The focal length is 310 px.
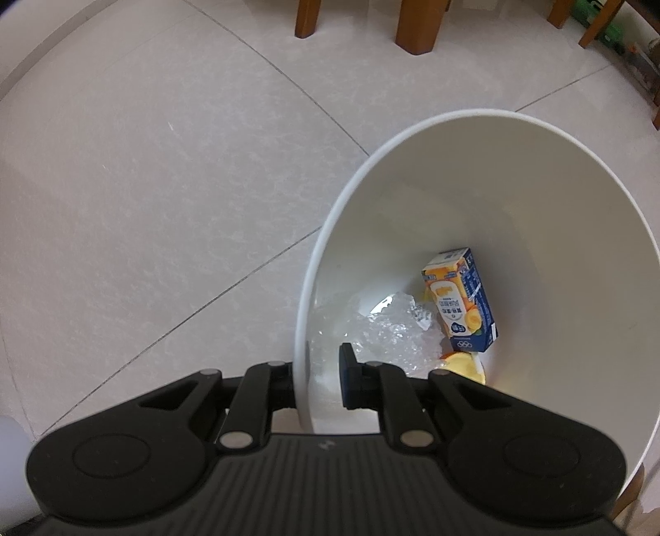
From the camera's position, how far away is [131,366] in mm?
372

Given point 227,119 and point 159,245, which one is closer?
point 159,245

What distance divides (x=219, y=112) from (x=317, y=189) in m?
0.257

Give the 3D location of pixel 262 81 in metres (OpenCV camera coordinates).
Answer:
(-0.124, -0.387, 0.504)

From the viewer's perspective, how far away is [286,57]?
1.706 feet

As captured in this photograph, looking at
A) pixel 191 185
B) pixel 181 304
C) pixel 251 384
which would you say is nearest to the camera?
pixel 251 384

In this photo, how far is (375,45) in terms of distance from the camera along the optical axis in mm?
525

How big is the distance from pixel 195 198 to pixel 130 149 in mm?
217

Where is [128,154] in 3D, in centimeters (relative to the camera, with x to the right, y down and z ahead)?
(-37.7, -24.0, 46.9)

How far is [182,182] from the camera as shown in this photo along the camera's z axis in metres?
0.446

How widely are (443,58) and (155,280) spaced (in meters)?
0.713

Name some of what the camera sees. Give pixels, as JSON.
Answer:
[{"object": "white bin", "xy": [536, 198]}]

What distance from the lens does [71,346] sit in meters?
0.378

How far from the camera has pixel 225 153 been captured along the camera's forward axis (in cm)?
45.9

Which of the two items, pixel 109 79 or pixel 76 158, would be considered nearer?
pixel 76 158

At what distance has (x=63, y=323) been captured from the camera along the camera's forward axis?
0.387m

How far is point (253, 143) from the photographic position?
46.3 centimetres

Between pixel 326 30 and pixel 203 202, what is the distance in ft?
1.664
